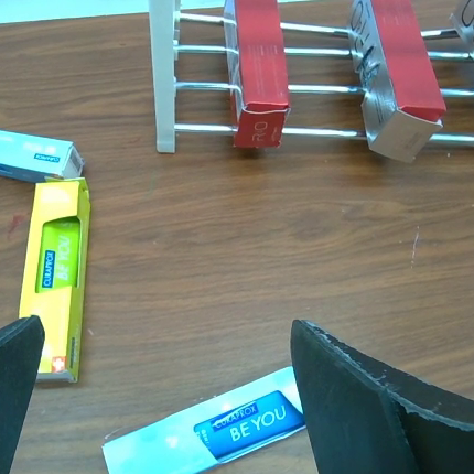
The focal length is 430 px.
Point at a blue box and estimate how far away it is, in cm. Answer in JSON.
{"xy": [217, 431], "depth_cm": 26.8}
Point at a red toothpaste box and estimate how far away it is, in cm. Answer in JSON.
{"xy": [251, 12], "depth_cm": 39.6}
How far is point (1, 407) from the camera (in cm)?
11.5
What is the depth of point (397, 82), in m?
0.35
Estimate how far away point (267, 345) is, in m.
0.33
